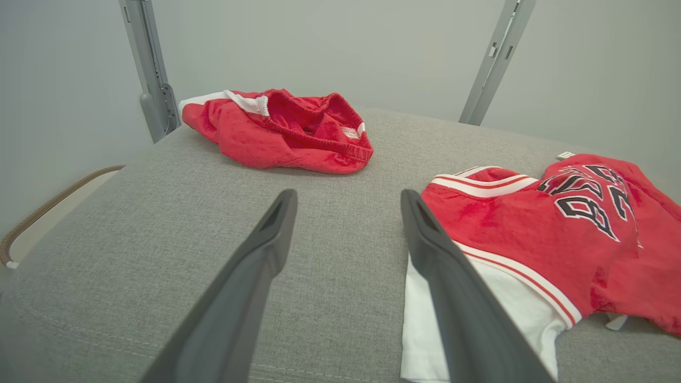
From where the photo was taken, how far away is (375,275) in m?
0.223

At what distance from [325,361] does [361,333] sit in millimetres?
32

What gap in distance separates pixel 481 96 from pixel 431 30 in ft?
0.840

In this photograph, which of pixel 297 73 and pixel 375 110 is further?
pixel 297 73

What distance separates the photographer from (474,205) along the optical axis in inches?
10.98

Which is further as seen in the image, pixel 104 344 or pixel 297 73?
pixel 297 73

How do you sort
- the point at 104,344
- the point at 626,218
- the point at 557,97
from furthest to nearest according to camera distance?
the point at 557,97
the point at 626,218
the point at 104,344

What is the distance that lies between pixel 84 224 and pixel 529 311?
0.395 meters

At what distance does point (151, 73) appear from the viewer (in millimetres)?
765

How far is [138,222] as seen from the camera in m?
0.236

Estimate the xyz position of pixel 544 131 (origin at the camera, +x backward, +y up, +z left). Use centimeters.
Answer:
(-81.9, 16.7, -66.1)

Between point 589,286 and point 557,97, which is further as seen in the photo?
point 557,97

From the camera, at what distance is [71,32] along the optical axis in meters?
0.490

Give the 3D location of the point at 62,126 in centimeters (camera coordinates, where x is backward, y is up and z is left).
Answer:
(-50.0, 11.6, 57.0)

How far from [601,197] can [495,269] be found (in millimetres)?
142

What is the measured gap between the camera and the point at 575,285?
0.203 meters

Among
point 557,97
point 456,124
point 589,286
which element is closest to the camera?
point 589,286

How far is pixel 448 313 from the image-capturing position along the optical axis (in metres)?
0.066

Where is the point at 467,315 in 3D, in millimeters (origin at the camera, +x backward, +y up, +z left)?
(-61, -32, -31)

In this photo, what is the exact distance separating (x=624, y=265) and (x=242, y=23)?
3.018ft

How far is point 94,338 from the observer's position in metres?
0.171

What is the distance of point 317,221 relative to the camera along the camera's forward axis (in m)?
0.256

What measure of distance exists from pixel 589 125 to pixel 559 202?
2.695ft
